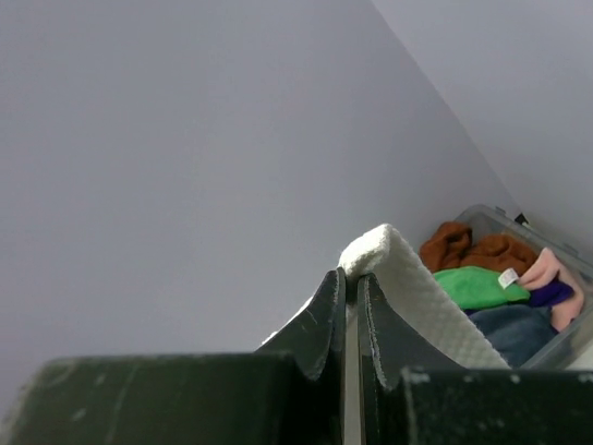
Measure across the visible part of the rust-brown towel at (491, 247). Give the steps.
Physical size ≈ 21.8 cm
Endpoints: (422, 246), (531, 249)
Apparent size = √((531 - 422)² + (249 - 246)²) = 109 px
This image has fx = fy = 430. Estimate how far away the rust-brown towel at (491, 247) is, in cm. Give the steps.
Depth = focal length · physical size / apparent size = 430 · 21.8 / 109 = 86.0 cm
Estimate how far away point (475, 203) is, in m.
0.954
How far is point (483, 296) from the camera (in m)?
0.754
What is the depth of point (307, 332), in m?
0.092
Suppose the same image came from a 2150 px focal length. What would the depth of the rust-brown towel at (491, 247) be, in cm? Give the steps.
Depth = focal length · physical size / apparent size = 2150 · 21.8 / 109 = 430.0 cm
